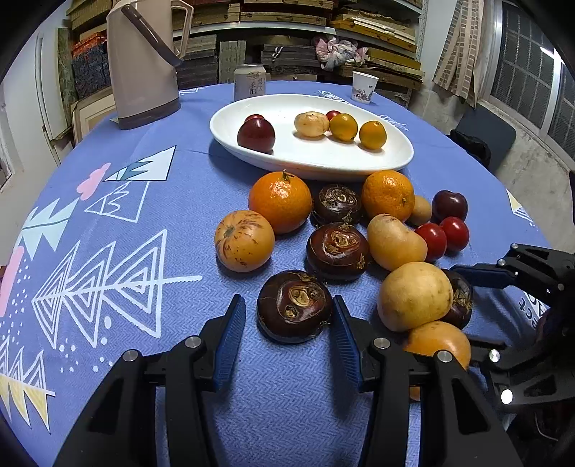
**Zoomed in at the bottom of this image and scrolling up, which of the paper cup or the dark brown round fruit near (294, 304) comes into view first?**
The dark brown round fruit.

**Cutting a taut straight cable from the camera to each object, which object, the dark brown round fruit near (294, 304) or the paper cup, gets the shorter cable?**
The dark brown round fruit.

